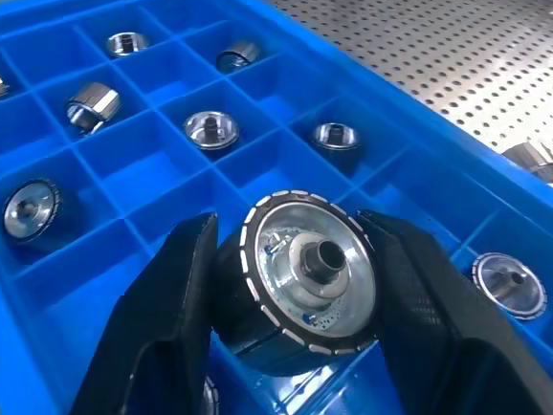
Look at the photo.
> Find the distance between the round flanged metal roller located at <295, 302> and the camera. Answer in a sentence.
Looking through the camera, the round flanged metal roller located at <295, 302> is about 7.8 cm away.
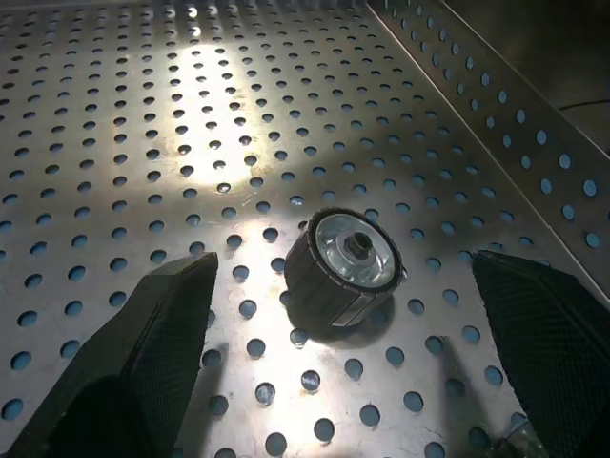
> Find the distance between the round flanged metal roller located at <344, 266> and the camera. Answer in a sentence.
Looking through the camera, the round flanged metal roller located at <344, 266> is about 11.7 cm away.
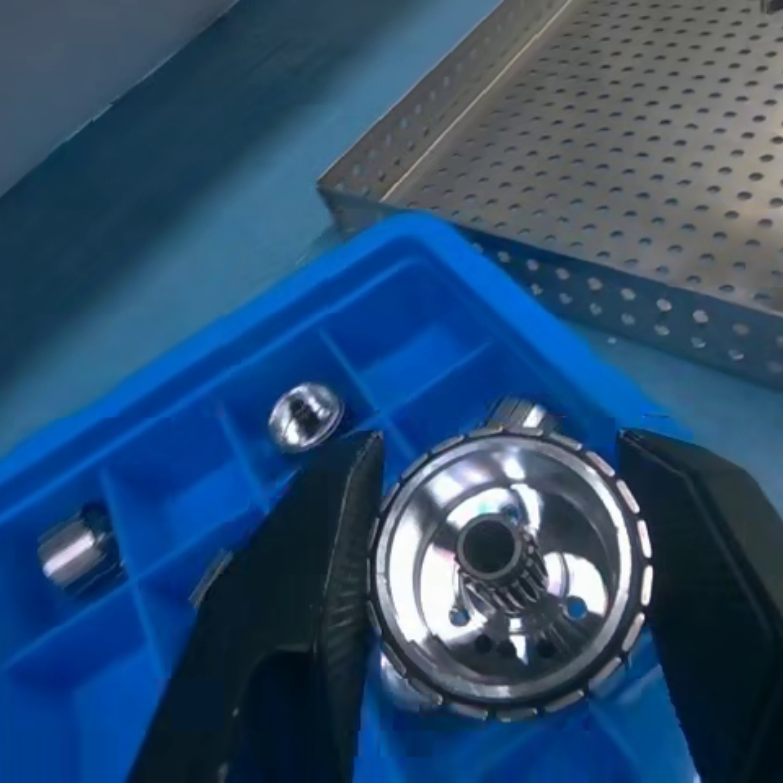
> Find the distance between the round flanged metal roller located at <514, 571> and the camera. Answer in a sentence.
Looking through the camera, the round flanged metal roller located at <514, 571> is about 8.2 cm away.
